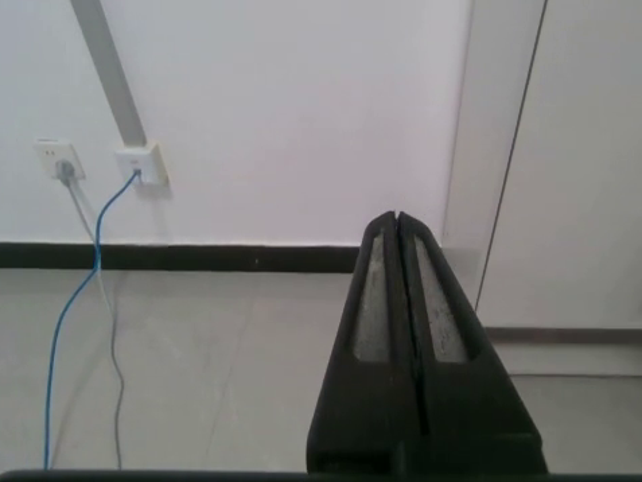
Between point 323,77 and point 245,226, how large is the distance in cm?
29.4

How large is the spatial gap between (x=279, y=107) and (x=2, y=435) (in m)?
0.60

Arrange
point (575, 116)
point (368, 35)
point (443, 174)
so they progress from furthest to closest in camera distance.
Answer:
point (443, 174) → point (368, 35) → point (575, 116)

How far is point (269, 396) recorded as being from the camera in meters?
0.65

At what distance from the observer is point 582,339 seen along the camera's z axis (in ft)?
2.13

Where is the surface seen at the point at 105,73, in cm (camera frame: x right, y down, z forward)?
(-29.4, -22.9, 62.5)

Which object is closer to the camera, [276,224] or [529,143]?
[529,143]

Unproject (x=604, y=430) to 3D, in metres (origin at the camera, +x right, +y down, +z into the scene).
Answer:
(0.396, 0.265, 0.571)

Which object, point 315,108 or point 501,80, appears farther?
point 315,108

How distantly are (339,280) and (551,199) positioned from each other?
0.43 metres

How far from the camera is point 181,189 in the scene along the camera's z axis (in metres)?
0.74

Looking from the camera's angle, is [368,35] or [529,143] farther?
[368,35]

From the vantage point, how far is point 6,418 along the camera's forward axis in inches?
25.94

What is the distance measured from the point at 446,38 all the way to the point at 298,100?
0.723 ft

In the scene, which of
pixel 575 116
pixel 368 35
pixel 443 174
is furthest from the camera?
pixel 443 174

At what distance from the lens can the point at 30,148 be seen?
0.72 m

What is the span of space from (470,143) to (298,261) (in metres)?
0.38

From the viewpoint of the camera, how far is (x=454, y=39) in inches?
22.42

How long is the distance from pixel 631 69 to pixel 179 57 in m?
0.54

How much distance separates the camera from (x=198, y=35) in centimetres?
59.9

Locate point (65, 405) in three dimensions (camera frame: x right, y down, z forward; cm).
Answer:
(-37.2, 24.1, 66.5)

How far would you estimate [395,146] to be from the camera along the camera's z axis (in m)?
0.67

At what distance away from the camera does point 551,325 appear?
0.56 m
